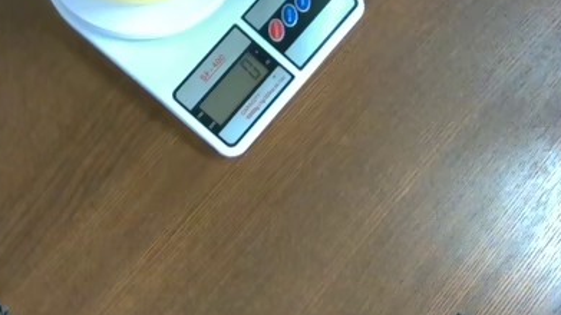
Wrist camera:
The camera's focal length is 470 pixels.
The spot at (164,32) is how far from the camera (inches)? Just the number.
12.0
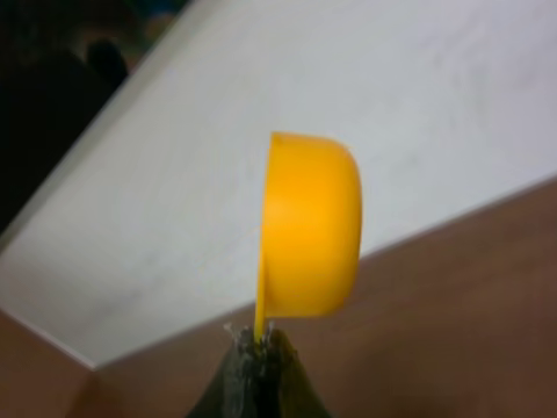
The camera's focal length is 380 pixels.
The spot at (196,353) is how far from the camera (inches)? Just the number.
26.5
